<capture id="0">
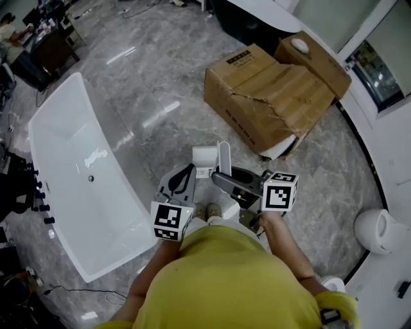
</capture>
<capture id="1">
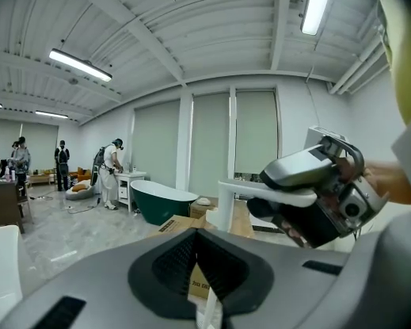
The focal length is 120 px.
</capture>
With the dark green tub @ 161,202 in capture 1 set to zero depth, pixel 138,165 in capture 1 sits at 1.11 m.
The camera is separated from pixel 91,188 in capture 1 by 2.38 m.
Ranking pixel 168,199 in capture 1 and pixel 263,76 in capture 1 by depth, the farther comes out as pixel 263,76 in capture 1.
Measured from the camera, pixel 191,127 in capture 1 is 2.37 m away.
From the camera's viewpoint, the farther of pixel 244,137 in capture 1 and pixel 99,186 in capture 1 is pixel 99,186 in capture 1.
